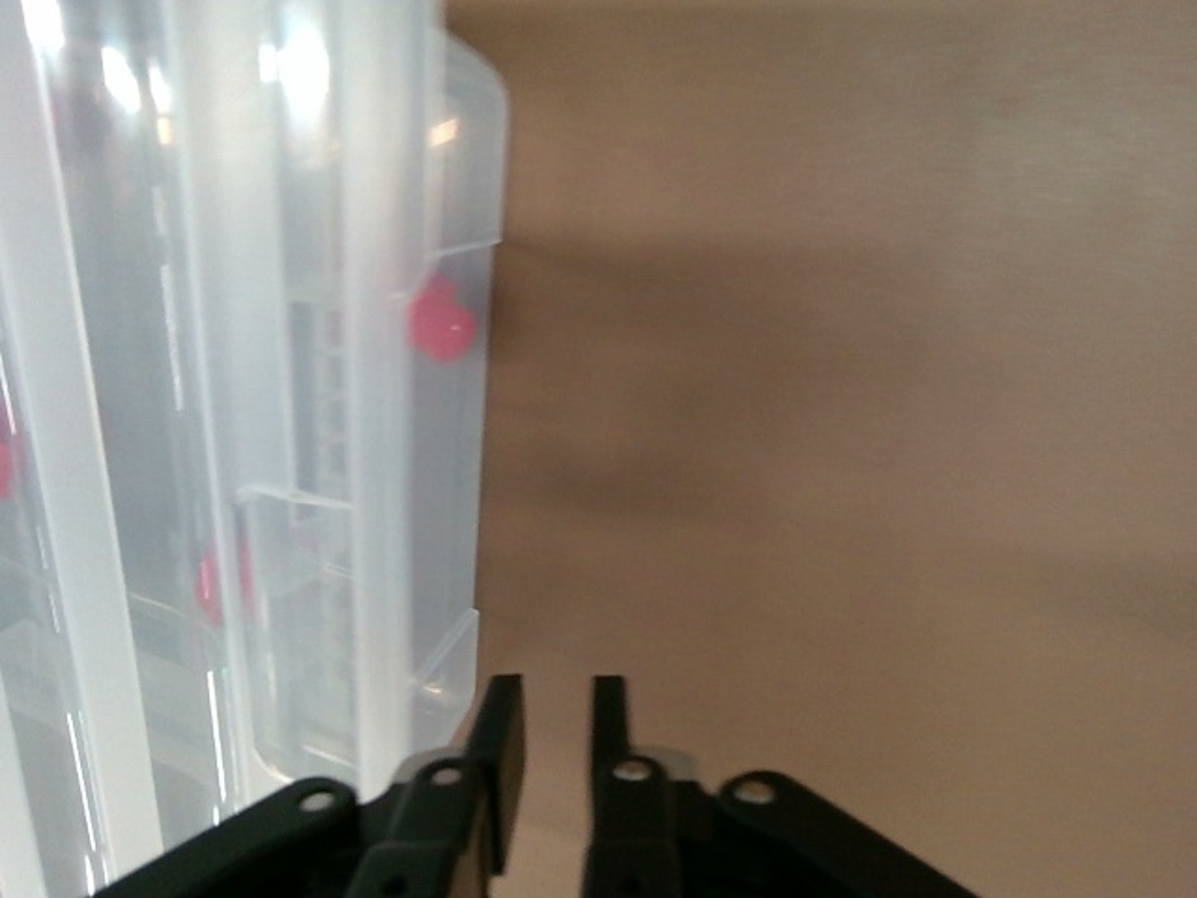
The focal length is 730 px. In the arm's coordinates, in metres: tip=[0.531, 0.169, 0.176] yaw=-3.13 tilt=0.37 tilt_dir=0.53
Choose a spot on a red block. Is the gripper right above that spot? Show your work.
Red block: pixel (442, 324)
Spot straight below the gripper: (703, 471)
Gap right in the image ≈ -0.107 m
Gap up in the image ≈ 0.068 m
Image right, in the arm's axes = (cos(yaw), sin(yaw)) = (cos(-3.13), sin(-3.13)) = (-1.000, -0.012)
Image up, in the arm's axes = (-sin(yaw), cos(yaw)) = (0.012, -1.000)
Move = gap right × image right + gap up × image up = -0.107 × (-1.000, -0.012) + 0.068 × (0.012, -1.000) = (0.108, -0.067) m
Target = tip + move = (0.531, 0.169) + (0.108, -0.067) = (0.639, 0.102) m
Distance to move = √(0.108² + (-0.067)²) = 0.127 m
Lined up (within 0.02 m)? 0.127 ≥ 0.02, so no
